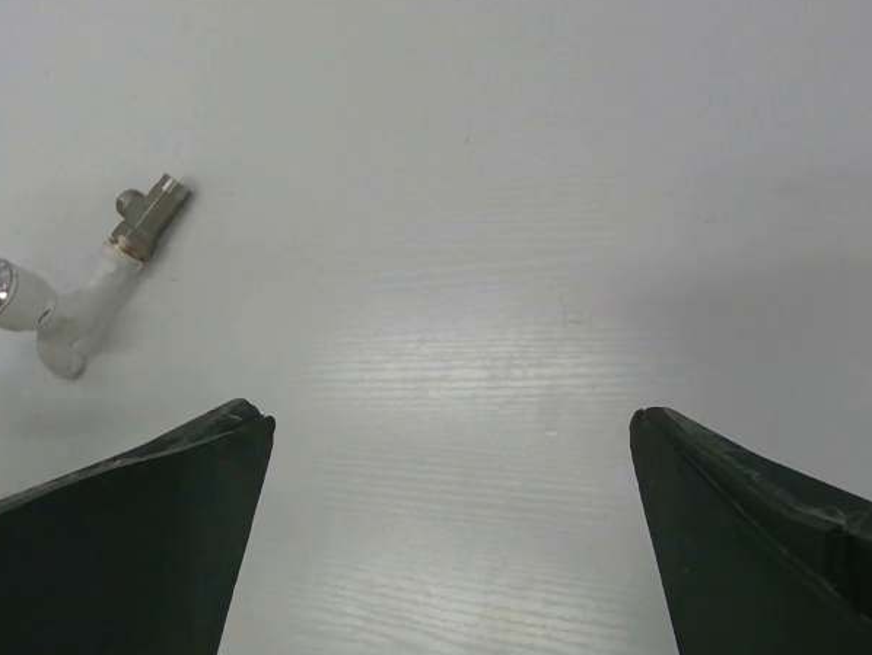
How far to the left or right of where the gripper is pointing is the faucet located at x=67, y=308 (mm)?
261 mm left
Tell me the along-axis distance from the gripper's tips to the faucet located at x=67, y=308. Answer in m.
0.202 m
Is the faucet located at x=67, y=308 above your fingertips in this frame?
yes
